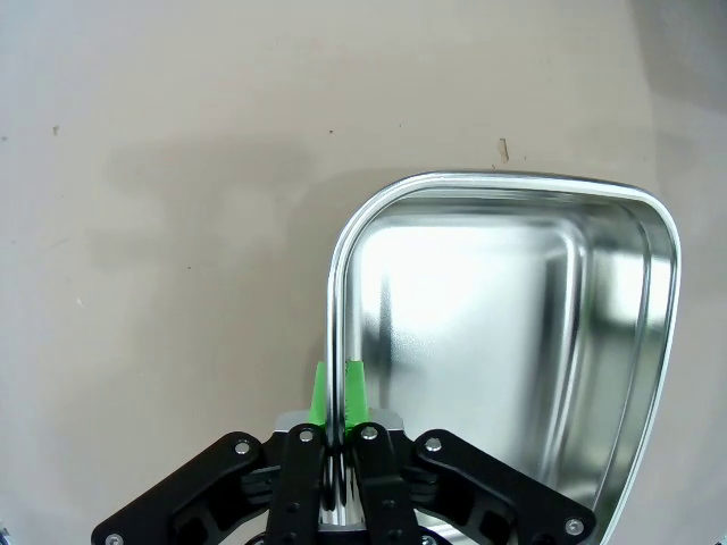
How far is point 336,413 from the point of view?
0.403 feet

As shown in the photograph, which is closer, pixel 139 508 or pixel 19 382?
pixel 139 508

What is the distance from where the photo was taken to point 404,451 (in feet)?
0.347

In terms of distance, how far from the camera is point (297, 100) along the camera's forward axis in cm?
14.6

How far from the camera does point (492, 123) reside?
0.515 feet

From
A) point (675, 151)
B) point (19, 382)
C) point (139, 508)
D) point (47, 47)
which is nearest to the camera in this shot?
point (139, 508)

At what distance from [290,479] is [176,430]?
101mm

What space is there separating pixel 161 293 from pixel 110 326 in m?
0.030

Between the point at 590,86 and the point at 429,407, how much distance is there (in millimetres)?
164

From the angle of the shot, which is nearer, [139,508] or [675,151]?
[139,508]

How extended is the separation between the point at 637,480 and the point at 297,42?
1.032 ft

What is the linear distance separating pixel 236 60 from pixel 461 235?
4.38 inches

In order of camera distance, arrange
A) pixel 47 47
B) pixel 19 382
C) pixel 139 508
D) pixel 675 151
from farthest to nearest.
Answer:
1. pixel 675 151
2. pixel 19 382
3. pixel 47 47
4. pixel 139 508

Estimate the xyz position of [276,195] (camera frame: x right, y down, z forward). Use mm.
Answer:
(-33, -31, 152)

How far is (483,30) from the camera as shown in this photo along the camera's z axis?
14.9 centimetres

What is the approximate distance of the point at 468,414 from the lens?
0.550 feet

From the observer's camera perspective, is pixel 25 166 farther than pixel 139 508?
Yes

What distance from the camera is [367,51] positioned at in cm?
14.6

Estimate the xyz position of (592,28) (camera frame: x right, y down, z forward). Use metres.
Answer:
(0.112, -0.122, 0.154)

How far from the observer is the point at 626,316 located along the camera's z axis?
155 mm

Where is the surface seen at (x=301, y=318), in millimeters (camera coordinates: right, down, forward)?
(-24, 16, 161)

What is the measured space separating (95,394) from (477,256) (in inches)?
6.98

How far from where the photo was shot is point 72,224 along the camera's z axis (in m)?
0.142
